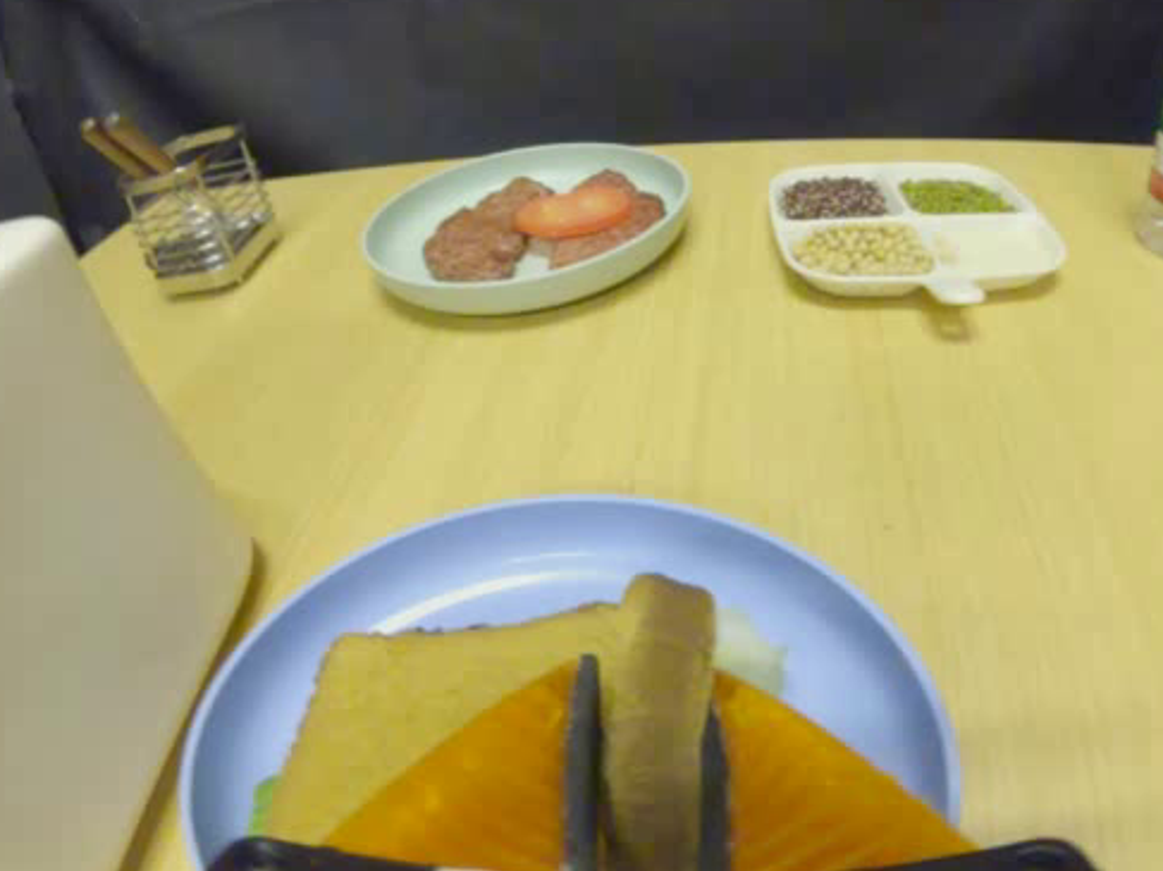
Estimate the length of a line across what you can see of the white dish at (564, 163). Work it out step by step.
Real size ≈ 20.3 cm
Edge pixels: (369, 261), (687, 197)
Size in pixels = √((687 − 369)² + (261 − 197)²) = 324 px
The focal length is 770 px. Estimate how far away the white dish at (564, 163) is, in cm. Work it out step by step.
Depth = focal length × real size / size in pixels = 770 × 20.3 / 324 = 48.2 cm
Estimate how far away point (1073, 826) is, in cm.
14.5
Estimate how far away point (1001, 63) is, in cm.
66.1
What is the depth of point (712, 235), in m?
0.463
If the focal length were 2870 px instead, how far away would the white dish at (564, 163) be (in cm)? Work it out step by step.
Depth = focal length × real size / size in pixels = 2870 × 20.3 / 324 = 179.8 cm
